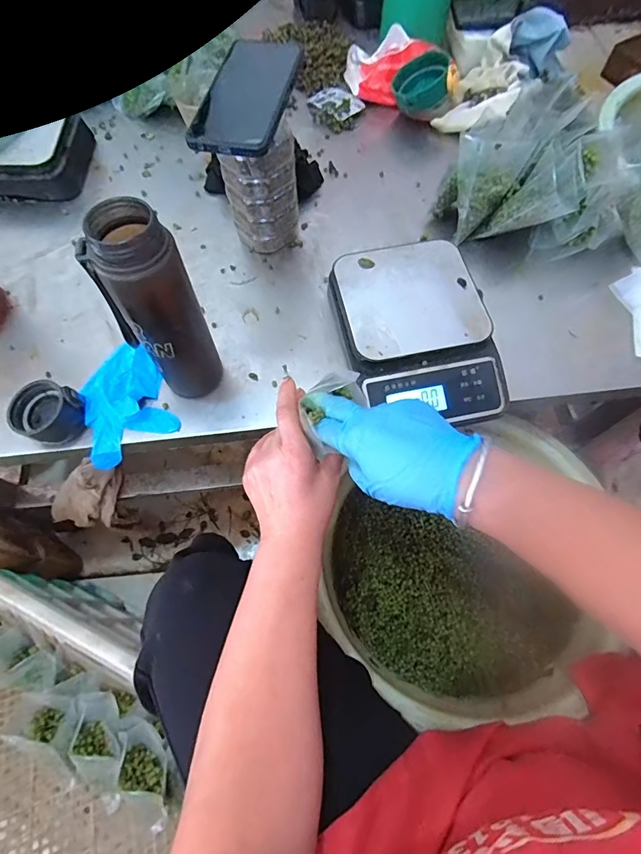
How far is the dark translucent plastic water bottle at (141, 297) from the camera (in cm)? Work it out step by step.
Edge pixels: (100, 201), (214, 391)
True size across the line of sight ≈ 20.2 cm
Size in the image = sqrt((214 - 100)^2 + (391 - 201)^2) = 222 px
Focal length ≈ 430 px
Depth = focal length * true size / size in the image = 430 * 20.2 / 222 = 39.1 cm
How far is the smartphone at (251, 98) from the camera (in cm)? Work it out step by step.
Edge pixels: (267, 41), (222, 155)
True size across the line of sight ≈ 11.7 cm
Size in the image = sqrt((267 - 222)^2 + (155 - 41)^2) = 123 px
Depth = focal length * true size / size in the image = 430 * 11.7 / 123 = 40.9 cm
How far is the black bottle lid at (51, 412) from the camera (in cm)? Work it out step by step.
Edge pixels: (6, 412), (84, 412)
True size across the line of sight ≈ 8.0 cm
Size in the image = 84 - 6 = 78 px
Depth = focal length * true size / size in the image = 430 * 8.0 / 78 = 44.1 cm
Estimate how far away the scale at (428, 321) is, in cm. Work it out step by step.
Edge pixels: (412, 243), (454, 424)
True size across the line of sight ≈ 20.2 cm
Size in the image = sqrt((454 - 412)^2 + (424 - 243)^2) = 186 px
Depth = focal length * true size / size in the image = 430 * 20.2 / 186 = 46.7 cm
